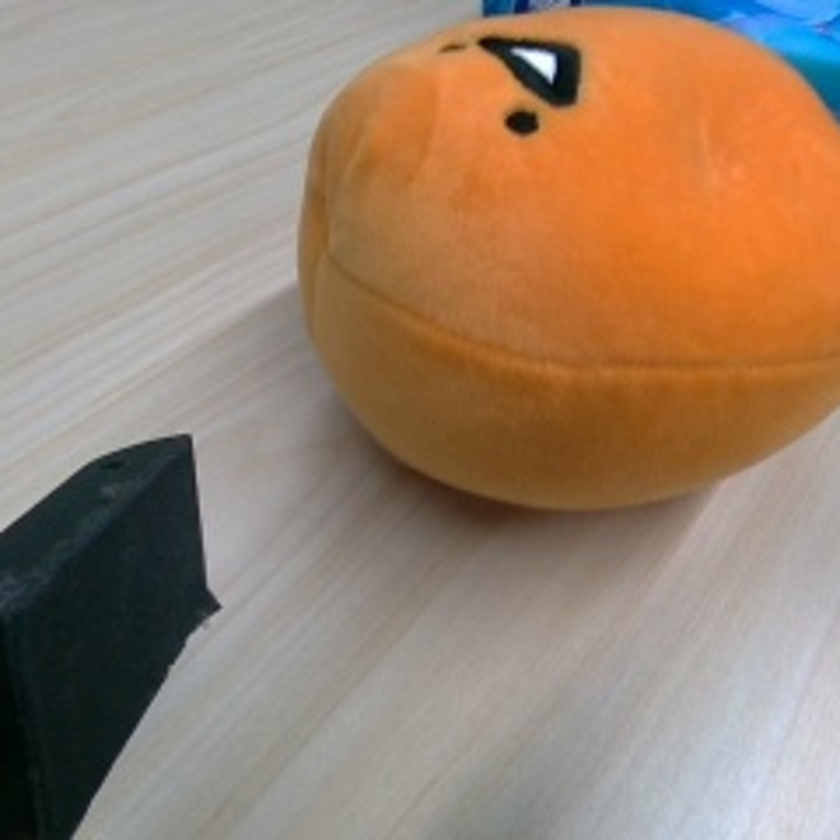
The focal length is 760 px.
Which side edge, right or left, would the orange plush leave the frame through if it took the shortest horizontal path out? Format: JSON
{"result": "right"}
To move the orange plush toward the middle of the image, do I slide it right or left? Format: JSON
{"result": "left"}
